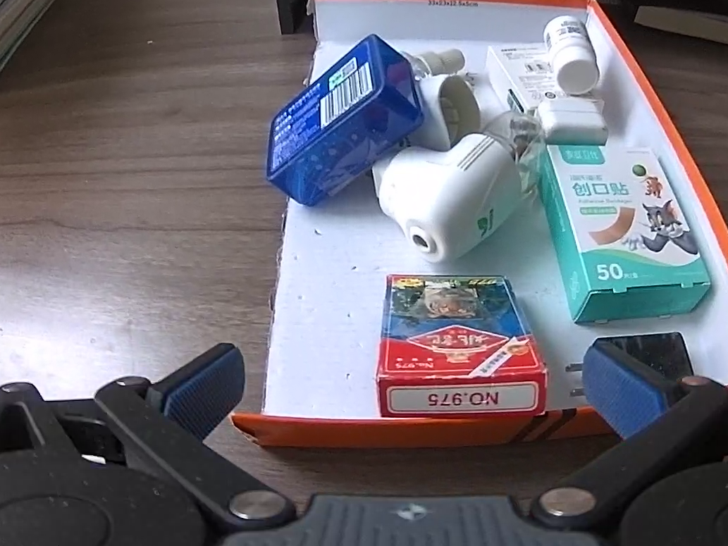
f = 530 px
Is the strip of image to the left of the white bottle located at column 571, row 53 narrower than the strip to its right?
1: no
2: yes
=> 1
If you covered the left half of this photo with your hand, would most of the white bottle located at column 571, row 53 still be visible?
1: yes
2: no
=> 1
